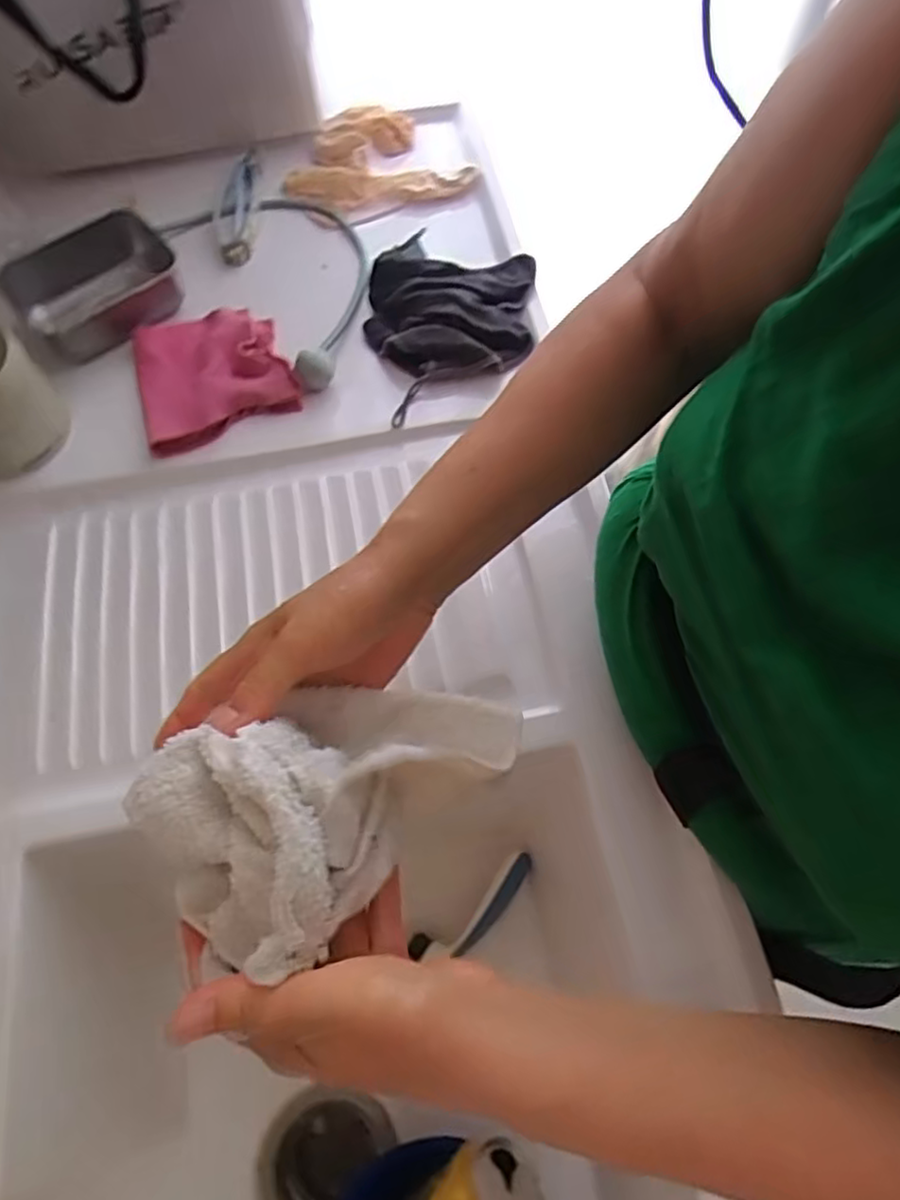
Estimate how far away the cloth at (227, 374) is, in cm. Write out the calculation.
Edges: (140, 404), (291, 367)
Real span ≈ 13.0 cm
Span in the image = √((291 − 140)² + (404 − 367)²) = 155 px
Focal length ≈ 670 px
Distance from the camera = focal length × real span ÷ span in the image = 670 × 13.0 ÷ 155 = 56.2 cm
